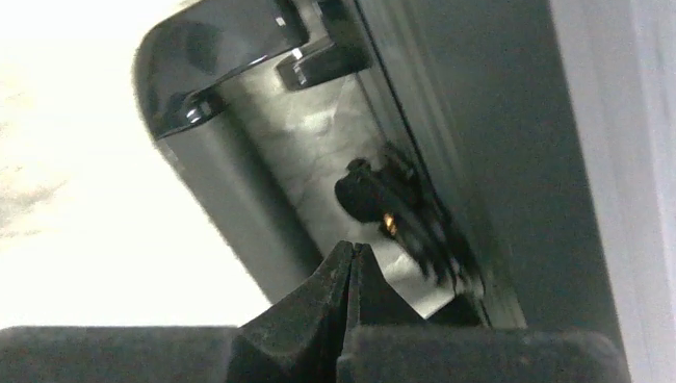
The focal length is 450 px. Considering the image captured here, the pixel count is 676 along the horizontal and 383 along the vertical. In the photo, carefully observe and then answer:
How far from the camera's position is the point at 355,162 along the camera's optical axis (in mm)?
135

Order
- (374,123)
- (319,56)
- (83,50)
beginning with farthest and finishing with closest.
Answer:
(374,123), (83,50), (319,56)

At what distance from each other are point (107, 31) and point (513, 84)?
11.7cm

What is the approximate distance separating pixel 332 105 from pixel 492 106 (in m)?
0.093

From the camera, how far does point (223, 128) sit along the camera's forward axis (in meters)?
0.123

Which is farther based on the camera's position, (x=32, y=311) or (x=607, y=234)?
(x=32, y=311)

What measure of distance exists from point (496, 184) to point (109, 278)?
138 millimetres

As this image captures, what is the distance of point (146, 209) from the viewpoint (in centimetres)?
15.0

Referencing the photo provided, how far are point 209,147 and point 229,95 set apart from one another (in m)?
0.023

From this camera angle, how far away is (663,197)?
0.059 m

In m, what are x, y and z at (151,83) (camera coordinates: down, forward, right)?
(-0.028, 0.120, -0.048)

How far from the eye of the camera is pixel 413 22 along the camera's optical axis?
66 millimetres

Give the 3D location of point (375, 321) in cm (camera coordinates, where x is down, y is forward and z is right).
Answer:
(2.3, 8.1, 0.7)

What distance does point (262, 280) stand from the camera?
144 millimetres

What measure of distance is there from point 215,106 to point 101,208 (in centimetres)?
5.7

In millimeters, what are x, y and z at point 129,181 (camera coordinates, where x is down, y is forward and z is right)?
(-3, 145, -65)

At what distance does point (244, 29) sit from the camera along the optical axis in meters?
0.102

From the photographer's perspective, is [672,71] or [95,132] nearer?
[672,71]

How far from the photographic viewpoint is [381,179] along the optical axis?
0.400 ft

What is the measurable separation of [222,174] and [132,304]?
0.067m

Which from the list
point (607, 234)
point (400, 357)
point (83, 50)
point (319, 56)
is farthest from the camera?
point (83, 50)

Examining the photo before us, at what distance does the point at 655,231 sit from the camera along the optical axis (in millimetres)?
61

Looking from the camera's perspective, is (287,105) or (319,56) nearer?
(319,56)
